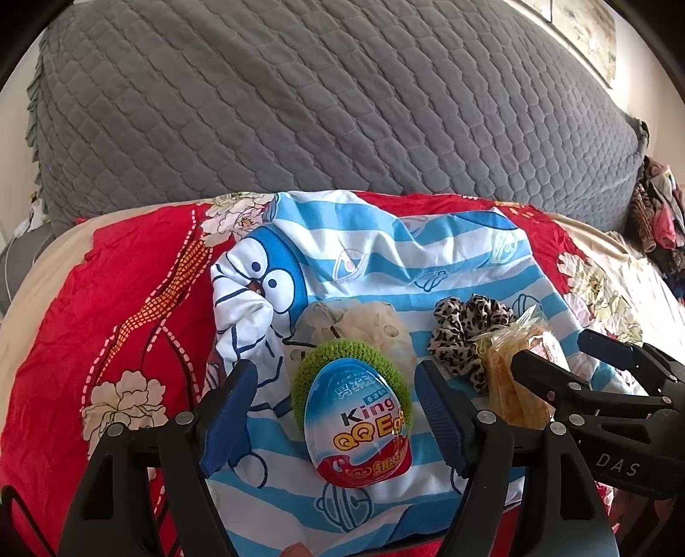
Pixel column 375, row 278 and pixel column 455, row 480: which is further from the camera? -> pixel column 375, row 278
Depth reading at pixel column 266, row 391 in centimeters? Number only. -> 17
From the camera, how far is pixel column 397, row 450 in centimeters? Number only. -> 10
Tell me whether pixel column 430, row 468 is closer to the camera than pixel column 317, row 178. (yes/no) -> yes
